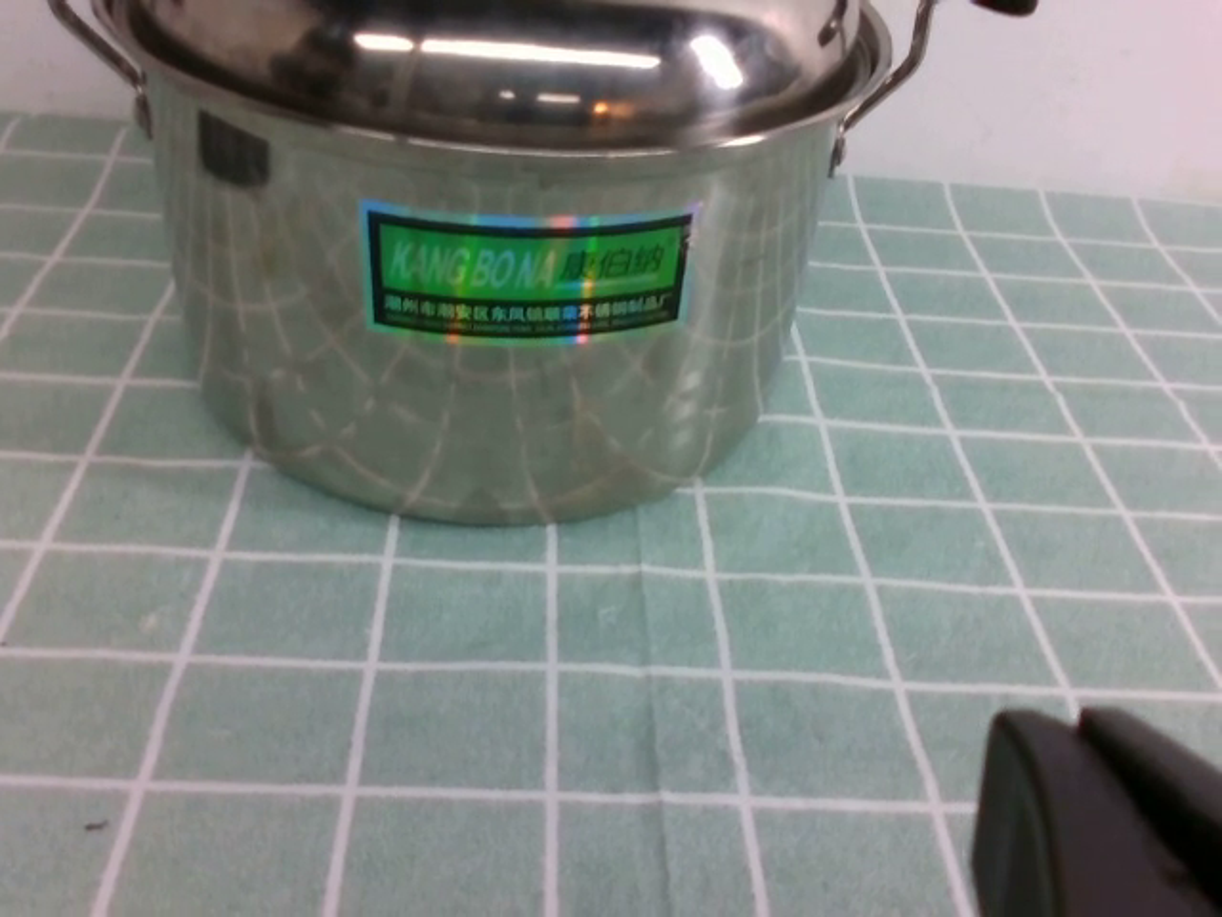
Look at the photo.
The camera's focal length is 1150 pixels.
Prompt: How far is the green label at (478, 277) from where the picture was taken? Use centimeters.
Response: Approx. 29.7 cm.

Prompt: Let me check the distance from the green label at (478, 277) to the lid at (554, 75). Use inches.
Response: Approx. 2.1 in.

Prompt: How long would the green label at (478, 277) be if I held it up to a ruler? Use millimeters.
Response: Approx. 85 mm.

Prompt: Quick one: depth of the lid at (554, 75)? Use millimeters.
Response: Approx. 275 mm.

